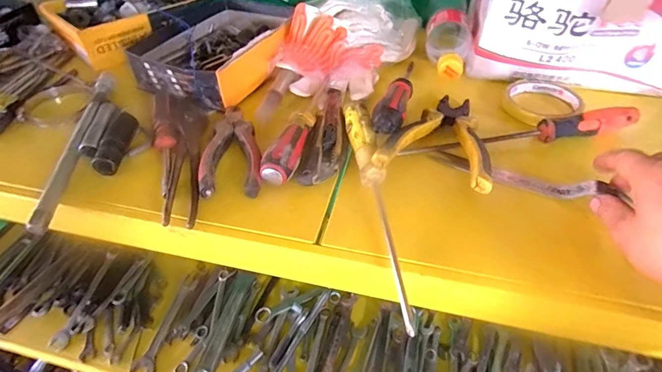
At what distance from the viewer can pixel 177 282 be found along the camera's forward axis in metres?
0.881

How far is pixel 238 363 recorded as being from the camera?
76.3cm

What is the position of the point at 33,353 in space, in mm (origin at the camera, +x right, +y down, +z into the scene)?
(-601, 339, 782)

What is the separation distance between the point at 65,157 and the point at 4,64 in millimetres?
280

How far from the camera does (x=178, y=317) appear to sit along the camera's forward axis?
0.829 m

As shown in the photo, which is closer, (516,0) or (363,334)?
(516,0)

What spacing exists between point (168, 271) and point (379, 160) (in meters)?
0.722

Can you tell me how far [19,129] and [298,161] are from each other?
1.115 ft

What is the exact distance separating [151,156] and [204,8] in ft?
1.044

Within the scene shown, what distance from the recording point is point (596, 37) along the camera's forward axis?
0.450 m

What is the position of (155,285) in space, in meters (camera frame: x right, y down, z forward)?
(-0.396, 0.224, 0.872)

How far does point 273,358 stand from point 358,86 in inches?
22.14

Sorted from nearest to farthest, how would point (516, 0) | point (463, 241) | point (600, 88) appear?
point (463, 241), point (516, 0), point (600, 88)

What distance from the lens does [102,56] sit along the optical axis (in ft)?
1.795

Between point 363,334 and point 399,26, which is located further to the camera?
point 363,334

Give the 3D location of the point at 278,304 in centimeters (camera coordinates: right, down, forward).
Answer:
(-11.6, 26.4, 85.7)

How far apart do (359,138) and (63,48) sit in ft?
1.646

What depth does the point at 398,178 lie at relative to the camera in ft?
1.218

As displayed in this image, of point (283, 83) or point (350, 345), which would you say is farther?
point (350, 345)

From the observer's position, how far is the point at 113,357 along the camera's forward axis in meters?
0.773

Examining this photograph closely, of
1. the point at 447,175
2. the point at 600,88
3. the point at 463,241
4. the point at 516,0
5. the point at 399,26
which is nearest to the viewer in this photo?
the point at 463,241

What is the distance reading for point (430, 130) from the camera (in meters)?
0.418

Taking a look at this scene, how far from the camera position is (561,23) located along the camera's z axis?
1.430 ft
